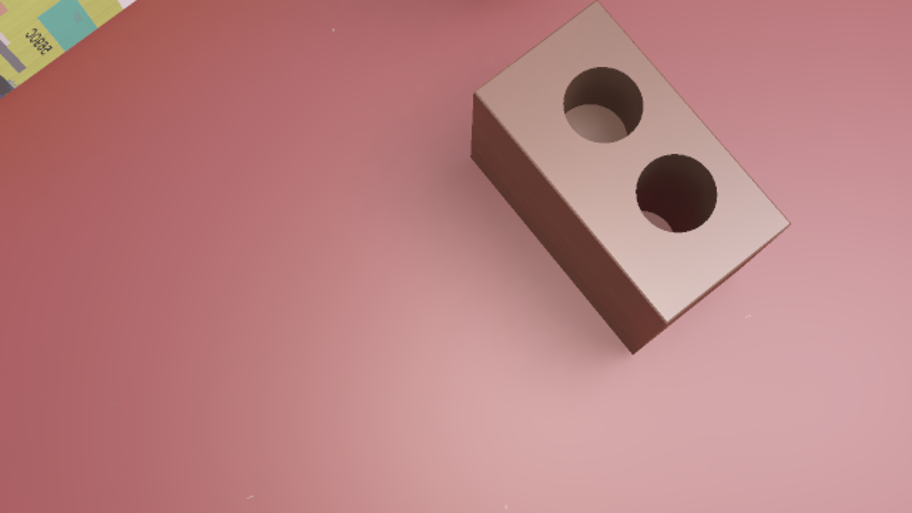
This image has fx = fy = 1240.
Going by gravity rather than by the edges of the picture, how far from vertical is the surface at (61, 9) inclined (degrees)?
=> Approximately 0°
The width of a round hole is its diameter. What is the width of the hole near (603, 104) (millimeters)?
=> Approximately 23 millimeters
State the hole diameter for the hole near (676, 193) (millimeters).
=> Approximately 23 millimeters
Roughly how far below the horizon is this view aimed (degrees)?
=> Approximately 78°
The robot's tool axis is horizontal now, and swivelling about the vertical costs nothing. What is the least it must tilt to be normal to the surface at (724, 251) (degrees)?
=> Approximately 90°
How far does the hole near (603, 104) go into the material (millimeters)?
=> Approximately 33 millimeters
